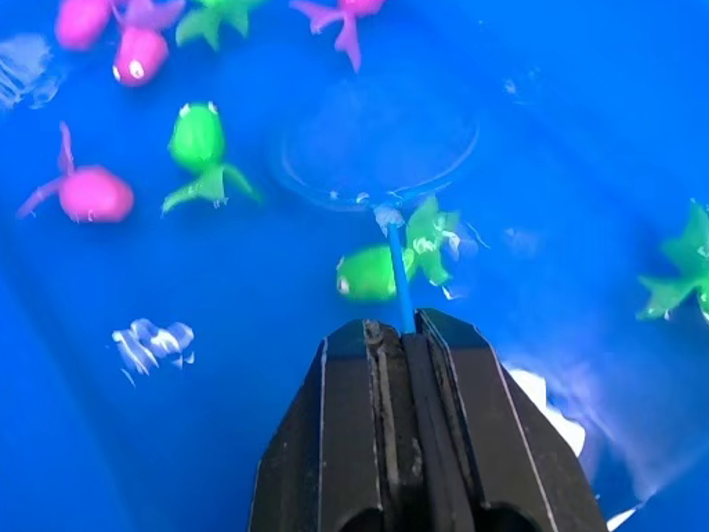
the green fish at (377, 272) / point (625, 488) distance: 3 inches
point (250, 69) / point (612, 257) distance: 5 inches
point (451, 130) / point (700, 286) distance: 3 inches
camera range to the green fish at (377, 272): 6 inches
